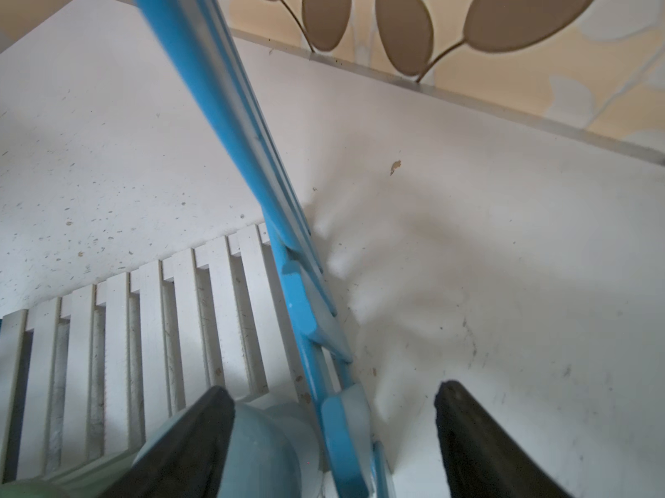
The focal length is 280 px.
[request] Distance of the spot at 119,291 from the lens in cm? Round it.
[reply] 27cm
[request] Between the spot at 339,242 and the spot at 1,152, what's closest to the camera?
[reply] the spot at 339,242
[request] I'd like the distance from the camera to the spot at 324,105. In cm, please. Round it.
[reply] 35cm
